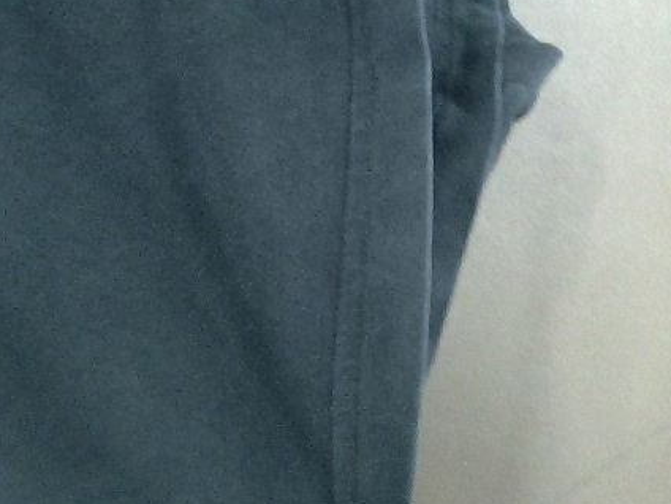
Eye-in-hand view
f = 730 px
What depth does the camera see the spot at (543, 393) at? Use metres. It's roughly 0.216 m from the lens.
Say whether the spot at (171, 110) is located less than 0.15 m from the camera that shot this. No
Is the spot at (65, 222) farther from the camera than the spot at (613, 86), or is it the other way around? The spot at (613, 86) is further.
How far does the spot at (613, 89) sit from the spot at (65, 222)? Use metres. It's about 0.173 m.
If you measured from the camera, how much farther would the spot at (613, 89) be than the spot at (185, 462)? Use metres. About 0.052 m.
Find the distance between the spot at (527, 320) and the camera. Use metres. The camera is 0.219 m from the spot at (527, 320).
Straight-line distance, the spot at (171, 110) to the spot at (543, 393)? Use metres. Approximately 0.135 m.
